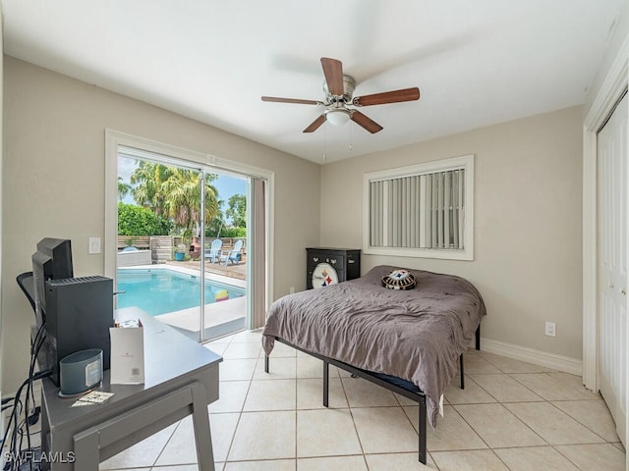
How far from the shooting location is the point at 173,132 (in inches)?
104

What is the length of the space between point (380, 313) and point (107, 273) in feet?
7.31

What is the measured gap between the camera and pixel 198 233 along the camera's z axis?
10.0 ft

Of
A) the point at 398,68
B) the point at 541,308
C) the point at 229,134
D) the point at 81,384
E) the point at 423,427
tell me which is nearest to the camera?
the point at 81,384

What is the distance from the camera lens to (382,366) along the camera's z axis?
164 centimetres

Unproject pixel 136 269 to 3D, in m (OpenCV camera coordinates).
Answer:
(-2.02, 0.38, 3.03)

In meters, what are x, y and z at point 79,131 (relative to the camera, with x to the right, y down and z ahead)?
(-1.83, -0.81, 2.08)

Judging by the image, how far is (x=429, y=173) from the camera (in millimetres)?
3260

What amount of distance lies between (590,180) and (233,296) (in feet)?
15.5

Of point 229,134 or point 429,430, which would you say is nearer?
point 429,430

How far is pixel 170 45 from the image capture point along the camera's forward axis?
1.70 m

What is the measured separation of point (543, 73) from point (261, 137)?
8.72ft

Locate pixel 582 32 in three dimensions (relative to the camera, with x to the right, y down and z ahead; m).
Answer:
(1.58, -1.19, 1.57)

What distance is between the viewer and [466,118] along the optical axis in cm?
268

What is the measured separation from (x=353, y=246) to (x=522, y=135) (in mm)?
2318

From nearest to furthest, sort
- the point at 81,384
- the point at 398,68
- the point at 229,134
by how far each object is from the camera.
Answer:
the point at 81,384, the point at 398,68, the point at 229,134

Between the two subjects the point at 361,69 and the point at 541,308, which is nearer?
the point at 361,69

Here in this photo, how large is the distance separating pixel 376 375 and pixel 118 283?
2.28 metres

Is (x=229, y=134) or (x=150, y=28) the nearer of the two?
(x=150, y=28)

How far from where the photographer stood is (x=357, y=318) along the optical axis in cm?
192

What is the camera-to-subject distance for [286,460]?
149 cm

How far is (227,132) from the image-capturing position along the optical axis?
10.2 feet

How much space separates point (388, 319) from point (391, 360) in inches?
13.0
